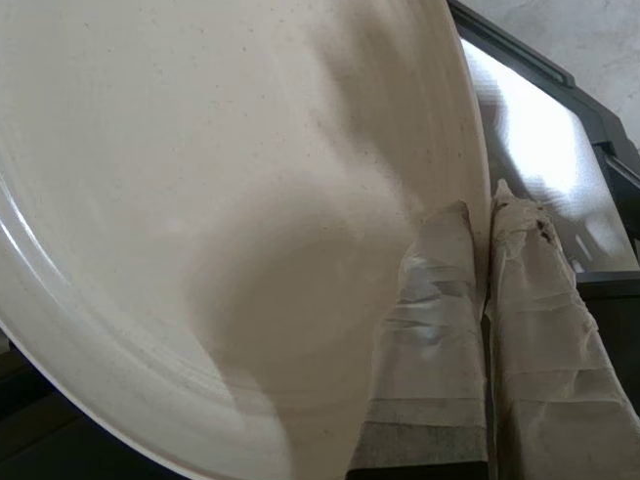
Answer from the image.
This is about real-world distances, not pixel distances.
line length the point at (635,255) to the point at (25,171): 38.8 cm
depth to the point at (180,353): 23.4 cm
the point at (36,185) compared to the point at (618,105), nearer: the point at (36,185)
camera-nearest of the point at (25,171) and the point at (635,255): the point at (25,171)
